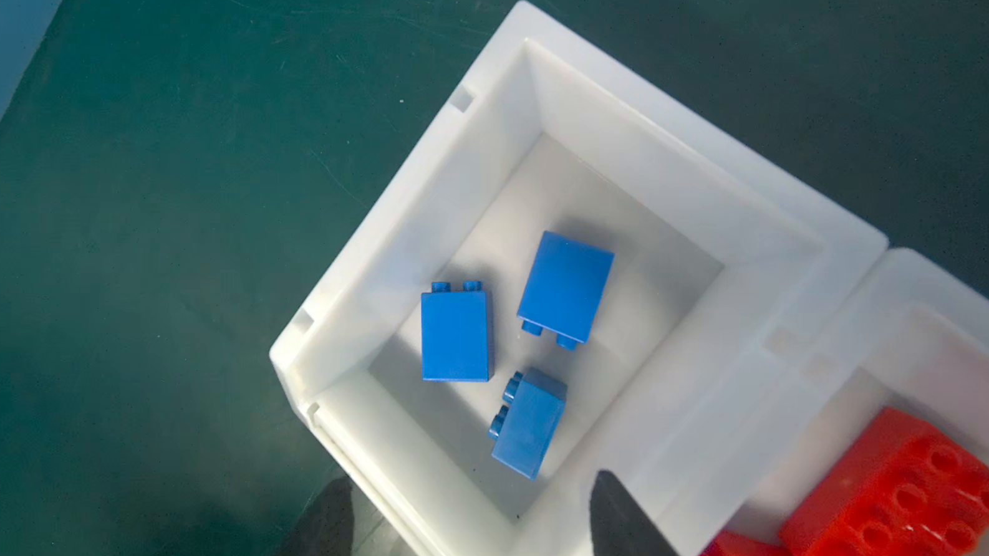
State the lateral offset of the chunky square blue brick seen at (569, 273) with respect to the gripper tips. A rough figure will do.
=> Right by 5 cm
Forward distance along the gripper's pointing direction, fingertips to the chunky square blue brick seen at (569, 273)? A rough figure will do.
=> 10 cm
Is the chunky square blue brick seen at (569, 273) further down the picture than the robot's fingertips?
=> No
